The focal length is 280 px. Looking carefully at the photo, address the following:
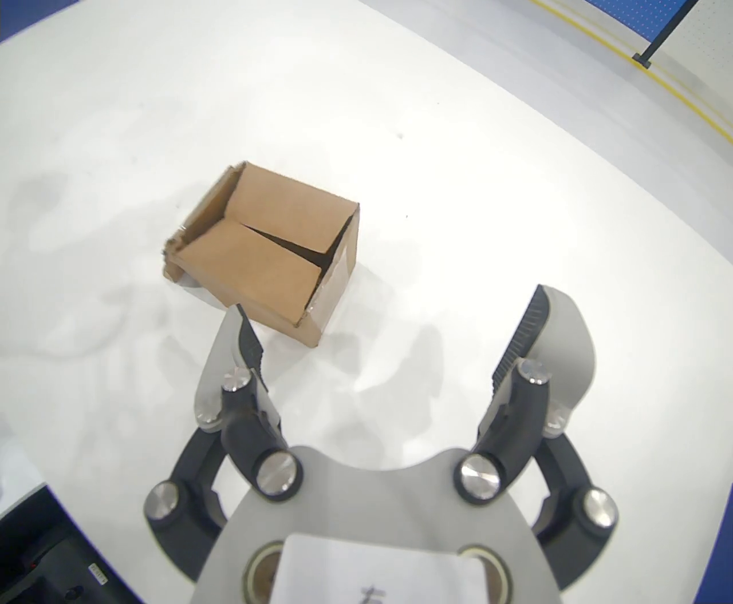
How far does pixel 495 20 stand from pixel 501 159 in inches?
91.11

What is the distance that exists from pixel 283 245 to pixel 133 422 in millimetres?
162

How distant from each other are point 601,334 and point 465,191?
0.615ft

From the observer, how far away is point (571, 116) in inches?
58.78

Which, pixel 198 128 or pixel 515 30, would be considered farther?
pixel 515 30

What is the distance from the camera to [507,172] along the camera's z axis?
1.000 feet

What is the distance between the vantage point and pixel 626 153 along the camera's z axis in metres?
1.456

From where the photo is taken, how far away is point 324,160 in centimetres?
27.4

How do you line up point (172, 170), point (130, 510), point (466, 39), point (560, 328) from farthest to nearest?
point (466, 39), point (172, 170), point (130, 510), point (560, 328)

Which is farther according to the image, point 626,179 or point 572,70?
point 572,70

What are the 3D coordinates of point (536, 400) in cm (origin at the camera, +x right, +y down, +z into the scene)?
(4.3, 3.0, 7.2)

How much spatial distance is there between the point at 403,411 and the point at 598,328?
0.200 metres

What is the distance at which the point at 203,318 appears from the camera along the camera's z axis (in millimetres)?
203

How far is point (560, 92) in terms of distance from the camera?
61.48 inches

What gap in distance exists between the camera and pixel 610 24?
183.0cm

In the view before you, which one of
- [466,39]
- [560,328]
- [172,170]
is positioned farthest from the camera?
[466,39]

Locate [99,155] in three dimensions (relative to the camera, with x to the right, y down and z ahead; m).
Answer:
(-0.265, -0.127, 0.238)

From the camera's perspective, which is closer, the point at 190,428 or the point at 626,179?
the point at 190,428

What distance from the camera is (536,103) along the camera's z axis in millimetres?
1488

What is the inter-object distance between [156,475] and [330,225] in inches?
7.73

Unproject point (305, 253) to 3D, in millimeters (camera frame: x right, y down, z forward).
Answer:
(-39, -21, 157)

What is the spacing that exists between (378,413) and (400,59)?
0.422 meters

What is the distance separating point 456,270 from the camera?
25.1 cm
